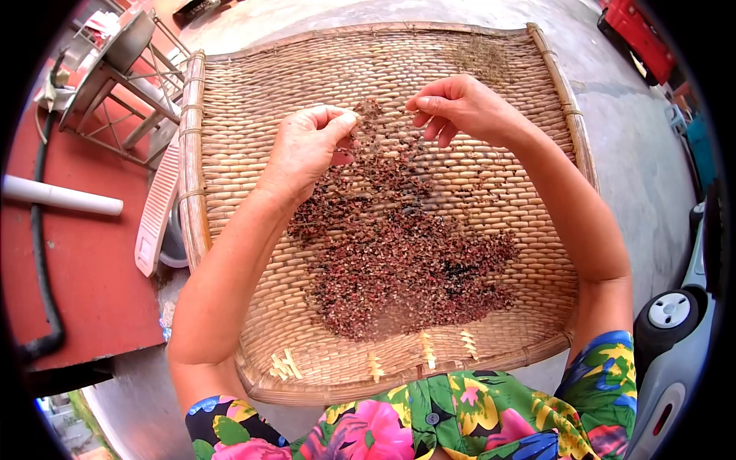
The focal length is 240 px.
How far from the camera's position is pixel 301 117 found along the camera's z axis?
0.190m

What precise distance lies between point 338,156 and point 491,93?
174 millimetres

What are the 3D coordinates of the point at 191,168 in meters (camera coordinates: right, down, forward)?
(-0.219, -0.091, 0.235)

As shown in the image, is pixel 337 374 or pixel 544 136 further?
pixel 337 374

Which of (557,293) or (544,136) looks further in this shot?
(557,293)

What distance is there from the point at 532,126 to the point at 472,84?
2.65 inches

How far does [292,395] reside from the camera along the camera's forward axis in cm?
24.9

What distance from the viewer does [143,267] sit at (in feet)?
2.253

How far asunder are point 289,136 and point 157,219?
0.928m

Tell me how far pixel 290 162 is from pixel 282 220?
52 millimetres

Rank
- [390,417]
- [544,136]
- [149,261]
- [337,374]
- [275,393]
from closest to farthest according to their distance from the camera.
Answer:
[544,136] < [390,417] < [275,393] < [337,374] < [149,261]

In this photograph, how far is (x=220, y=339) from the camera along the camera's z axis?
0.618 feet

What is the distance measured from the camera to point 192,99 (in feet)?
0.770

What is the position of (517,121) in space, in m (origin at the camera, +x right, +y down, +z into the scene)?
(0.137, -0.104, 0.156)

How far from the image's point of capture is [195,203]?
0.776 feet

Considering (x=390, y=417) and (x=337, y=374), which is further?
(x=337, y=374)

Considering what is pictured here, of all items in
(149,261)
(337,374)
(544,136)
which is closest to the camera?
(544,136)

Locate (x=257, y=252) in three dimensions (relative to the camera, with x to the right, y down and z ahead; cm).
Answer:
(-9.1, 1.2, 19.0)

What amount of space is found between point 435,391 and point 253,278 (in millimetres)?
230

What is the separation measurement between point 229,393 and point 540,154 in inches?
14.35

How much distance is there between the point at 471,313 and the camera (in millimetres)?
347

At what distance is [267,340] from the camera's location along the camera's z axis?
0.309m

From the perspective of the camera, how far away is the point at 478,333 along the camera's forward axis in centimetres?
32.6
